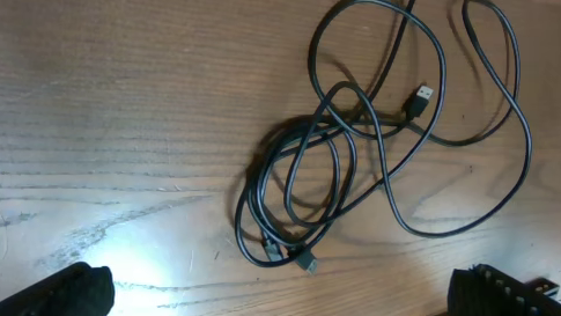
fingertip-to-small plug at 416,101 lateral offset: 5 inches right.
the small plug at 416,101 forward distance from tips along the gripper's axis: 10 inches.
